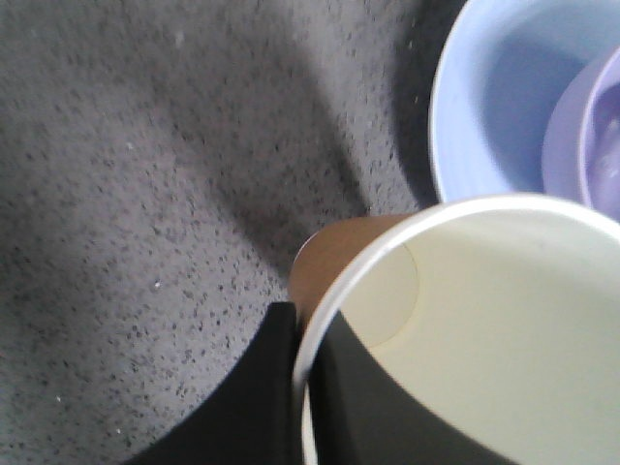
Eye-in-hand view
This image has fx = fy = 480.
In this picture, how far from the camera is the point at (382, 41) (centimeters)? approximately 23.2 centimeters
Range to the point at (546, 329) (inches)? approximately 5.3 inches
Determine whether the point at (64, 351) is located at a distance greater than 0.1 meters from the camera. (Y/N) Y
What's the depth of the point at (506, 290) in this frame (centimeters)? approximately 14.8 centimeters
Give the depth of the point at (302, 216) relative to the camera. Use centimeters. approximately 22.9 centimeters
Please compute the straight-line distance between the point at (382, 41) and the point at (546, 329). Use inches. approximately 6.1 inches
